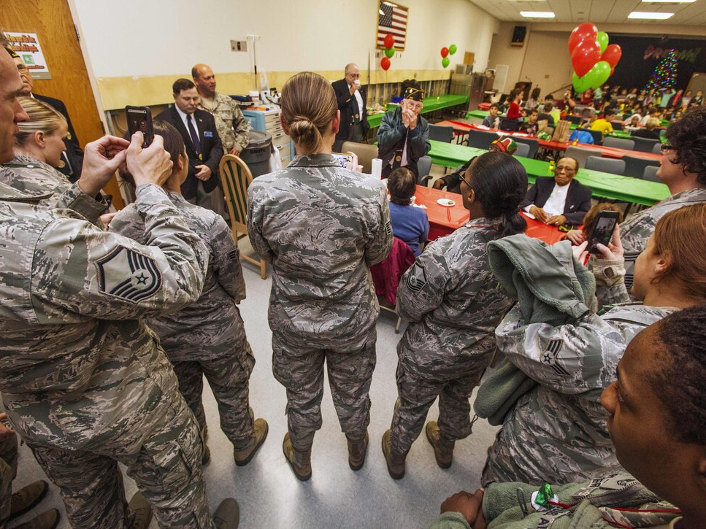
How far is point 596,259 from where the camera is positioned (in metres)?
1.07

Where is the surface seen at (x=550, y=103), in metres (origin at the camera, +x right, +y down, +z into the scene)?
(4.60, -3.74, 7.54)

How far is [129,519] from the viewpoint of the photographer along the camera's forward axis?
48.9 inches

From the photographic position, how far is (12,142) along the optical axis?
27.3 inches

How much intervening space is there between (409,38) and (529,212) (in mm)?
7152

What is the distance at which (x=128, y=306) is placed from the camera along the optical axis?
671 millimetres

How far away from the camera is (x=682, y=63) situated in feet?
35.4

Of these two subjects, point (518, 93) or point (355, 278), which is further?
point (518, 93)

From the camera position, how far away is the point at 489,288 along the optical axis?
116 cm

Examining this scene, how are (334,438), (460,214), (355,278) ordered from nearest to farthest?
(355,278) → (334,438) → (460,214)

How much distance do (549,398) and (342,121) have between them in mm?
4390

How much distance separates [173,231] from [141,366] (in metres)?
0.38

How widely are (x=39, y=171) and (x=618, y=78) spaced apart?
54.0 feet

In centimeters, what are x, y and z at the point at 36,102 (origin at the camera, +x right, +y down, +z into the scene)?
(-141, -72, 150)

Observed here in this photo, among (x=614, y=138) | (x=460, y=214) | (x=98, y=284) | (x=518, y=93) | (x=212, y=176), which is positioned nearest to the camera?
(x=98, y=284)

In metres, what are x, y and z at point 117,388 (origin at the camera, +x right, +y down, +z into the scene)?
(-0.58, 0.31, 0.82)

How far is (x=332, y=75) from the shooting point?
599 centimetres

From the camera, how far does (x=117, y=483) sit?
1.11 metres

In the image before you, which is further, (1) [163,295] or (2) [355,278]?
(2) [355,278]

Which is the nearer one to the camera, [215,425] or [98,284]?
[98,284]

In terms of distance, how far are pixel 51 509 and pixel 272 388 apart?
1.05m

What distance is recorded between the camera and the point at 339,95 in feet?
14.4

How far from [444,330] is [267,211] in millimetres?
798
